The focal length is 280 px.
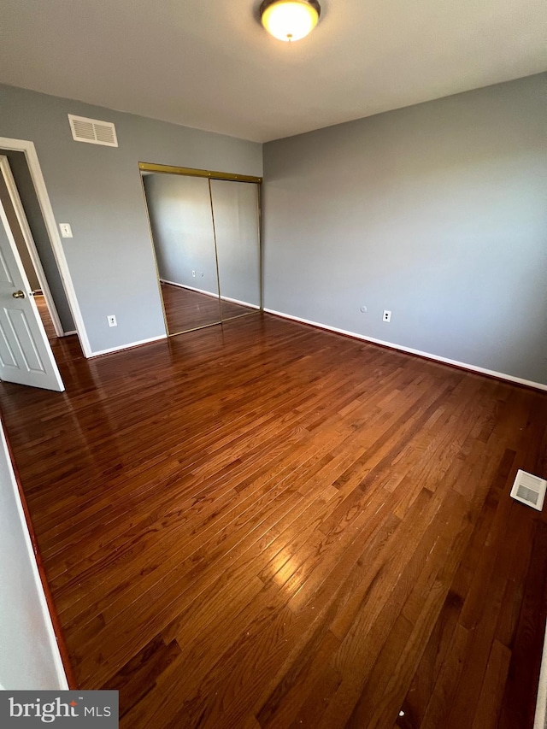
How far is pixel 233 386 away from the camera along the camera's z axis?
272cm

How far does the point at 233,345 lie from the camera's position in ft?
12.0

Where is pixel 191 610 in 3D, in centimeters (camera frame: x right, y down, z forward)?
(-34, 101, 115)

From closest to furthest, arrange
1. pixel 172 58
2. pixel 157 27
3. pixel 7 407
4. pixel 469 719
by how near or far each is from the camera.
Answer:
pixel 469 719, pixel 157 27, pixel 172 58, pixel 7 407

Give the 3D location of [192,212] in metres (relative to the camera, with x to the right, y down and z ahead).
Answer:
(-1.17, -2.21, 4.09)

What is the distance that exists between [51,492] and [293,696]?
1578 mm

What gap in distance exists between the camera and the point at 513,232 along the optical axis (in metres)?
2.44

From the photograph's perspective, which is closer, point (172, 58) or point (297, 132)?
point (172, 58)

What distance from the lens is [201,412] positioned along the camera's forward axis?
2342 millimetres

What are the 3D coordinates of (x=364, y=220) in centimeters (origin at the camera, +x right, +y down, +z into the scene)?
(106, -168, 329)

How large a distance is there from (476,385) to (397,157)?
243 cm

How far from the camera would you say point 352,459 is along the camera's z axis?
6.16 ft

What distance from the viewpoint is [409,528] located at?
57.6 inches

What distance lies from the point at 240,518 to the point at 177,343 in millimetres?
2712

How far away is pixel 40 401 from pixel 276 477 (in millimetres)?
2225

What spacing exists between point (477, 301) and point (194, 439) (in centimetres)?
291

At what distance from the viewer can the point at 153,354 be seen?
3.39 metres

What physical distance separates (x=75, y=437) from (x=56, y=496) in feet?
1.79

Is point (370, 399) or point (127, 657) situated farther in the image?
point (370, 399)

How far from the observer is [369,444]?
6.56 ft

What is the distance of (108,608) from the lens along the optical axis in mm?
1158

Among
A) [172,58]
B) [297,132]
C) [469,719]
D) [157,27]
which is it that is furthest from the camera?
[297,132]

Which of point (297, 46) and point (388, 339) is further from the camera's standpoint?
point (388, 339)
